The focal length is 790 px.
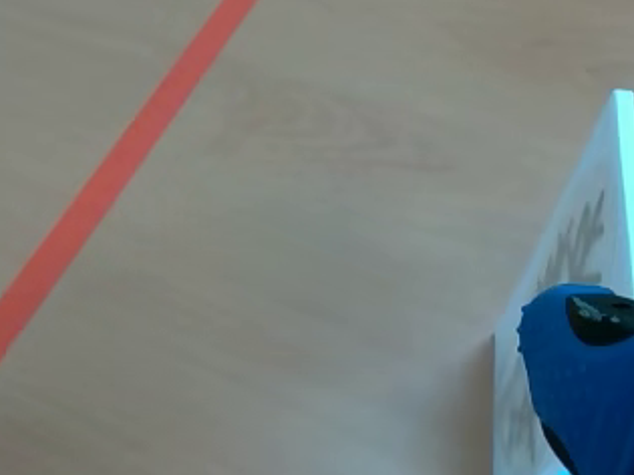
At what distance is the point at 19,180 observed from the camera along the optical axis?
420mm

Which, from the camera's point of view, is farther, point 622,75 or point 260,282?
point 622,75

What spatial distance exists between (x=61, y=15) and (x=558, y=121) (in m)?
0.308

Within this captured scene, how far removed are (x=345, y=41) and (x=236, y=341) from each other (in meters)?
0.213

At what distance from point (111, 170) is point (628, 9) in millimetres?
332

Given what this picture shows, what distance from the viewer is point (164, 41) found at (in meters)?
0.484

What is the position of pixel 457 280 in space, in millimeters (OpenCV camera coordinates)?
(68, 21, 387)

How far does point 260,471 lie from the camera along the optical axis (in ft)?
1.077

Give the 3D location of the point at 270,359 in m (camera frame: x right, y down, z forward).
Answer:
(-0.022, 0.056, 0.360)

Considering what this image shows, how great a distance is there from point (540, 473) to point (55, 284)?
24.1cm

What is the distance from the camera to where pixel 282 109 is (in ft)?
1.483

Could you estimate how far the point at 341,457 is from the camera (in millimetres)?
333

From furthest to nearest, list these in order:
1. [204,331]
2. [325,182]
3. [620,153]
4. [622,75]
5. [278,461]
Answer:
[622,75]
[325,182]
[204,331]
[278,461]
[620,153]

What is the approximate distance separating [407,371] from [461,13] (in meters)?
0.251

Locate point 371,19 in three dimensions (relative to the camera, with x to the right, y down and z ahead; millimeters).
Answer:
(33, -134, 498)

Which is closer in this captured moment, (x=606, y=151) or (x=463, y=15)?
(x=606, y=151)

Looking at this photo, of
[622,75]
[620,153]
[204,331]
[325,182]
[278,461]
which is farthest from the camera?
[622,75]

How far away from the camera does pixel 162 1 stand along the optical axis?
50.6 centimetres

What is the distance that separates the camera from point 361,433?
1.114 ft

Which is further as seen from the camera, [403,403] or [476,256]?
[476,256]

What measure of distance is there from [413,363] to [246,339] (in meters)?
0.078

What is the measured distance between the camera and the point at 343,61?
0.475 meters

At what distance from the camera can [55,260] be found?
15.33 inches
